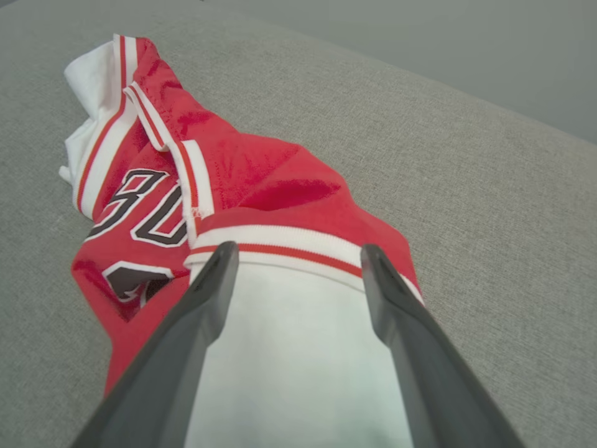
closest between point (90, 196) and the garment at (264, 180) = garment at (264, 180)
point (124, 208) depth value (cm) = 15.9
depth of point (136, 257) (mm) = 140
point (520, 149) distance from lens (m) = 0.268
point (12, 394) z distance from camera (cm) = 15.8
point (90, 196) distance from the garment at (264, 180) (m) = 0.124
